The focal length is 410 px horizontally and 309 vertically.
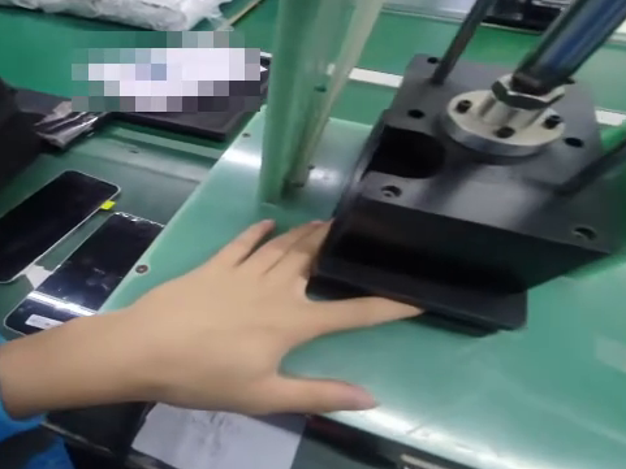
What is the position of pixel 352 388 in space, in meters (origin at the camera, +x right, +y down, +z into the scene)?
(0.016, 0.093, 0.199)

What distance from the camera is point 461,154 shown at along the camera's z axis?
0.637 feet

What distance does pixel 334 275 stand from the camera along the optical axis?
0.223 m

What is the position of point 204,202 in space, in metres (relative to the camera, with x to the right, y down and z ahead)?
(-0.076, -0.030, 0.274)

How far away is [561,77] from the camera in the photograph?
0.167 m

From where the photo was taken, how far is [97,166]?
1.350 feet

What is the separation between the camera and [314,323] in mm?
207

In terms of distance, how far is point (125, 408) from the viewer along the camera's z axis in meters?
0.285

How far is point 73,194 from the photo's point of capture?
384 mm

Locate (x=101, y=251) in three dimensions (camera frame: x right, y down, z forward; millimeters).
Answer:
(-199, 22, 356)

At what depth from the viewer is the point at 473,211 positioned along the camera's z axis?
17.2cm

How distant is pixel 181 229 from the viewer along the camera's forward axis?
0.845ft
